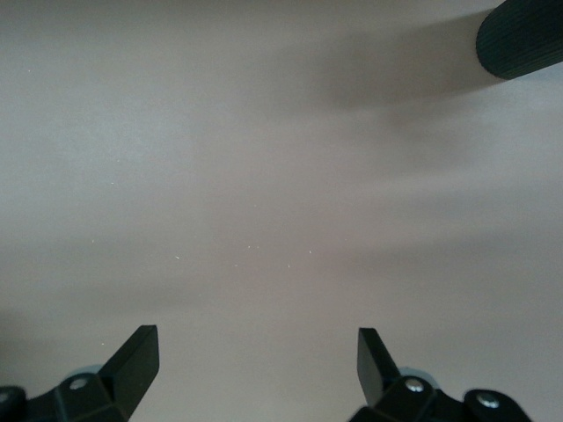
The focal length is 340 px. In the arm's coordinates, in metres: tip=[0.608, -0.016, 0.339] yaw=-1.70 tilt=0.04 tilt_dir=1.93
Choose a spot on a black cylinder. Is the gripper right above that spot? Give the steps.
Black cylinder: at (521, 34)
Spot straight below the gripper: (282, 221)
Offset right in the image ~ 0.263 m
Offset up in the image ~ 0.220 m
Image right, in the arm's axes = (cos(yaw), sin(yaw)) = (cos(-1.70), sin(-1.70)) = (-0.129, -0.992)
Image up, in the arm's axes = (-sin(yaw), cos(yaw)) = (0.992, -0.129)
Move = offset right * image right + offset up * image up = 0.263 * (-0.129, -0.992) + 0.220 * (0.992, -0.129) = (0.184, -0.289) m
New position = tip + move = (0.608, -0.016) + (0.184, -0.289) = (0.792, -0.305) m
Distance to move = sqrt(0.184**2 + (-0.289)**2) = 0.343 m
Lined up (within 0.02 m)? 0.343 >= 0.02, so no
